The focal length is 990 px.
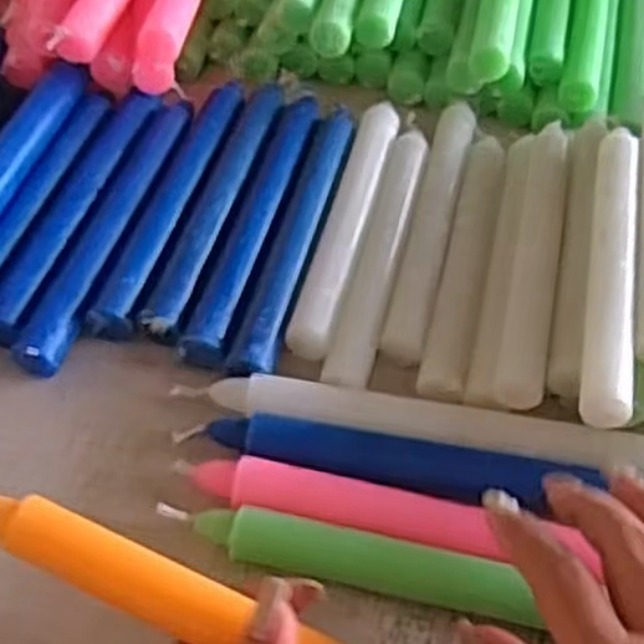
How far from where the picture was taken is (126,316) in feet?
1.556

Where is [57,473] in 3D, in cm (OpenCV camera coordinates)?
(-11.5, 6.7, 43.5)

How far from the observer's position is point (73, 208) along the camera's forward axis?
1.718ft

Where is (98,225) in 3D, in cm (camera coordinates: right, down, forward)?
(-11.3, -4.8, 51.5)

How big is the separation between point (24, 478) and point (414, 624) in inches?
7.10

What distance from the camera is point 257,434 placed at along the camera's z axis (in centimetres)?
43.0

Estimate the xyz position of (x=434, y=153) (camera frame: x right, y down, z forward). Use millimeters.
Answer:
(66, -96, 574)

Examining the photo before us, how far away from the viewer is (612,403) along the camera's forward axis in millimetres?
411

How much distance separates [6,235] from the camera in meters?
0.500

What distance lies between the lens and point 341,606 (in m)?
0.397

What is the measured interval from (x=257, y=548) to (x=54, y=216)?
0.218 metres

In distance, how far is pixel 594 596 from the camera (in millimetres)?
316

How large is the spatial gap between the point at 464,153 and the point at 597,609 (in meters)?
0.324

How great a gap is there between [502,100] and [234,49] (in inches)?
6.74

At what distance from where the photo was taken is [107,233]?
512 mm

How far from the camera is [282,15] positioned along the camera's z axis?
23.34 inches

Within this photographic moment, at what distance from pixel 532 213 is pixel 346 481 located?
0.194 meters
